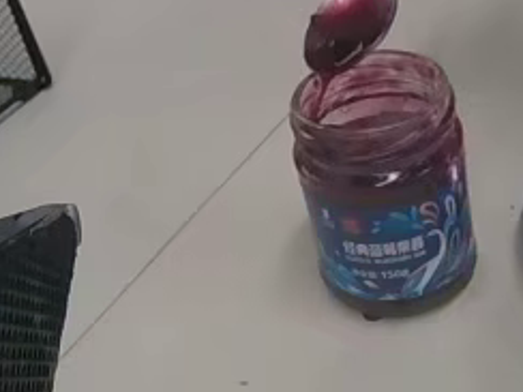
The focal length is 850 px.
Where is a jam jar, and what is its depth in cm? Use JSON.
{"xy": [378, 129], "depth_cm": 26.1}
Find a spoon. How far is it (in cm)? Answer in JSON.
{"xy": [354, 18], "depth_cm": 28.7}
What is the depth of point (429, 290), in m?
0.285
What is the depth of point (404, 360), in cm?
27.5
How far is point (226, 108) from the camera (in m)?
0.429
